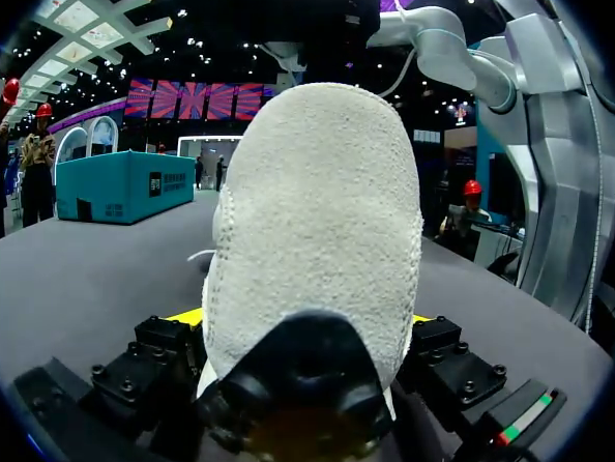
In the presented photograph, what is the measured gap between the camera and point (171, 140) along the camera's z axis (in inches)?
171.26

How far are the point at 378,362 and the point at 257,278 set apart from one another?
41mm

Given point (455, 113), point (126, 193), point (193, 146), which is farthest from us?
point (193, 146)

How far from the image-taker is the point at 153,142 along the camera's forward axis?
13.691 ft

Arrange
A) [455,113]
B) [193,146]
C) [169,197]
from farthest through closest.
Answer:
[193,146]
[455,113]
[169,197]

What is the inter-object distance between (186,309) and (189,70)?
6324 millimetres

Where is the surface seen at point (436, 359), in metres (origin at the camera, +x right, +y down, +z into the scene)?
(0.042, 0.043, 0.054)

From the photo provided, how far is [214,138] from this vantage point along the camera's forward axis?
15.582 feet

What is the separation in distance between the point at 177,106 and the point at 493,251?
6291 mm

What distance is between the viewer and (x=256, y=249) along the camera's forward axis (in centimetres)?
5.6

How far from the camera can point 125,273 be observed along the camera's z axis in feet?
0.543

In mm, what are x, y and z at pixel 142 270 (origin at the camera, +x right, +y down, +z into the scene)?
(-173, 42, 180)

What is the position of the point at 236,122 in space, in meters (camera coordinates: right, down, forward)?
(-1.786, -2.721, 4.842)

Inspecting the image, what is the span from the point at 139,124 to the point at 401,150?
6.305 meters

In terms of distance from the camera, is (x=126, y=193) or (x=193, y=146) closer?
(x=126, y=193)

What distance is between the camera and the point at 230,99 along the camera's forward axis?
462.4cm

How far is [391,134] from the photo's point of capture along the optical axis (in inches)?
2.52

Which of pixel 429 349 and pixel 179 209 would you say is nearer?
pixel 429 349

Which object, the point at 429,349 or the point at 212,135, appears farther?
the point at 212,135

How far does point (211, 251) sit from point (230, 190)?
223 millimetres

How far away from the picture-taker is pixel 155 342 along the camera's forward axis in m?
0.057

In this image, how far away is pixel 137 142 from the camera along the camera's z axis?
395.2 centimetres

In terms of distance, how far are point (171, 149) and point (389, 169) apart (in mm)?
5871
